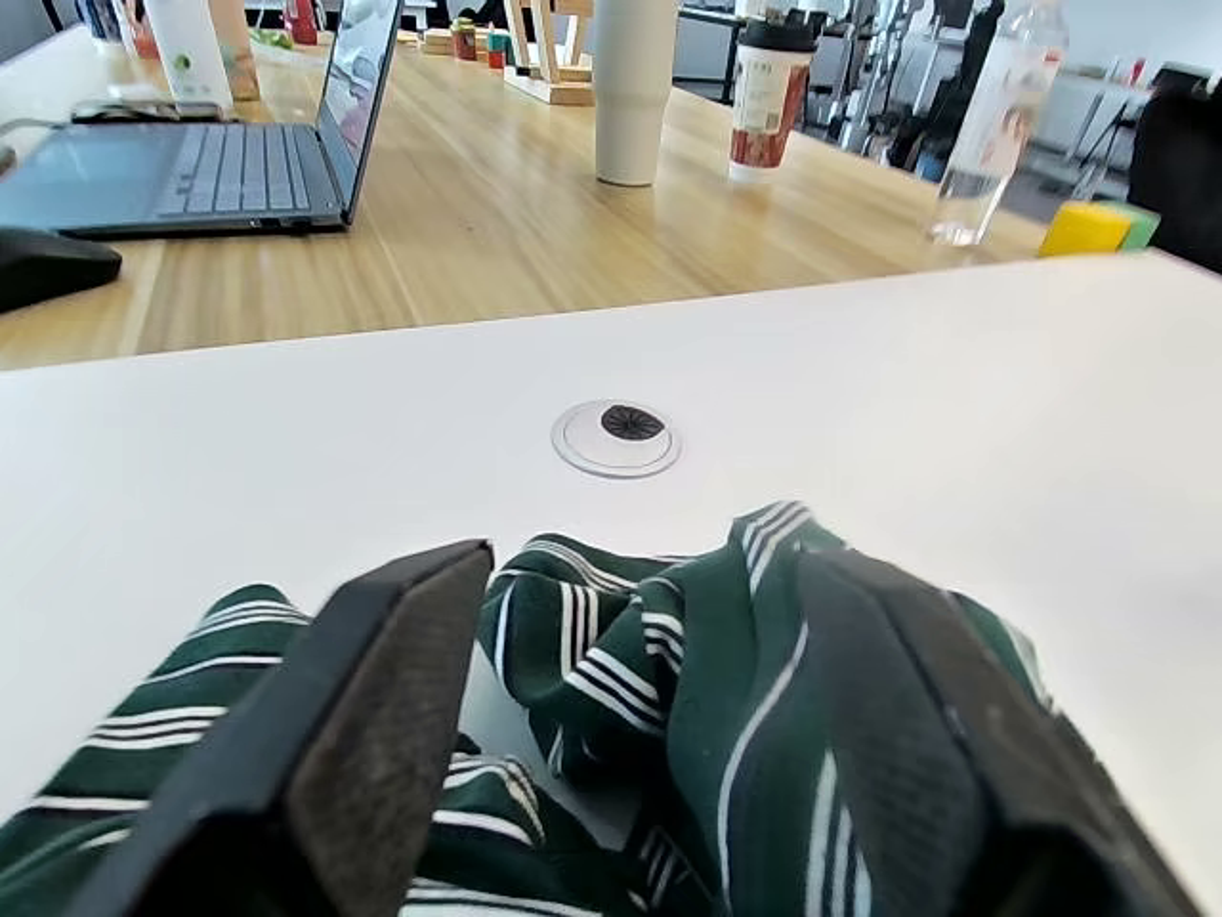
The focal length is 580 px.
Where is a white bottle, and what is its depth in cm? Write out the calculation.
Position in the image: (1028, 46)
Edges: (969, 110), (1032, 133)
Size in the image = sqrt((1032 - 969)**2 + (133 - 110)**2) = 67 px
Real size ~ 5.9 cm
Distance from the camera = focal length * real size / size in the image = 580 * 5.9 / 67 = 51.1 cm
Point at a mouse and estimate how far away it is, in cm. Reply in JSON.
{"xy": [44, 266], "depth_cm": 31.6}
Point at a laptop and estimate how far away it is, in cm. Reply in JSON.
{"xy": [298, 199], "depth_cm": 44.0}
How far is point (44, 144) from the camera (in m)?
0.501
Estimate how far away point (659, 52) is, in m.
0.529
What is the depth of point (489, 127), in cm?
71.5
